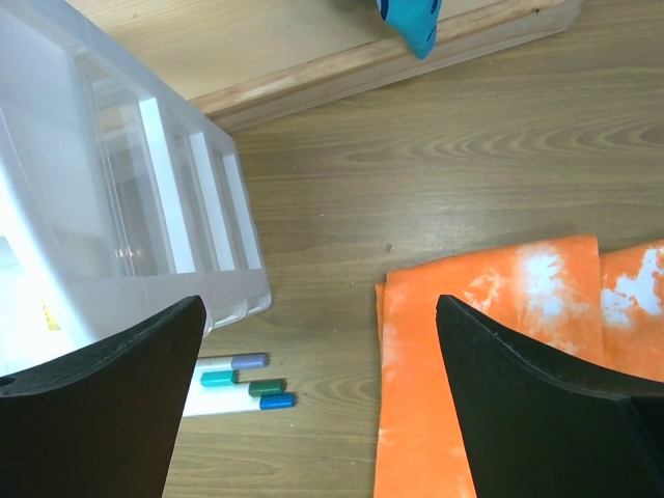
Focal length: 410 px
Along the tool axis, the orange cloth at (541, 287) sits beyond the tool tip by 9.8cm.
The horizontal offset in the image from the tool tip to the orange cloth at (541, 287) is 16.7cm to the right.
